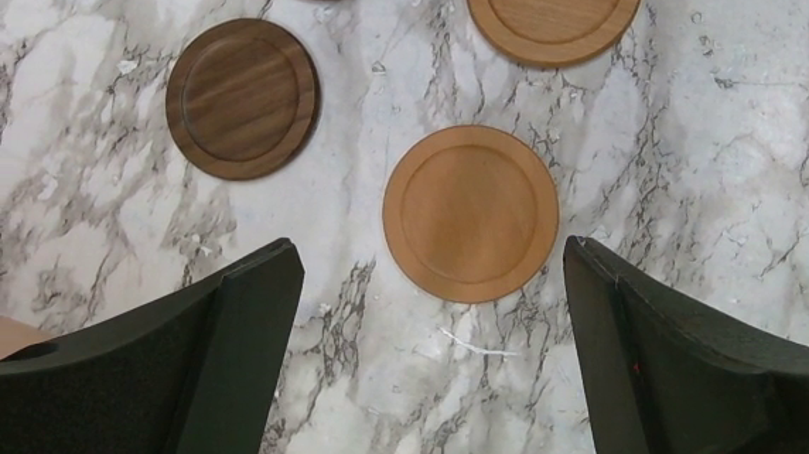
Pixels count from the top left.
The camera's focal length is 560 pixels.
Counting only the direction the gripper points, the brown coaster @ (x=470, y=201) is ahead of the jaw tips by 92mm.
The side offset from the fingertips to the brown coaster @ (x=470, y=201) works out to 14mm to the right.
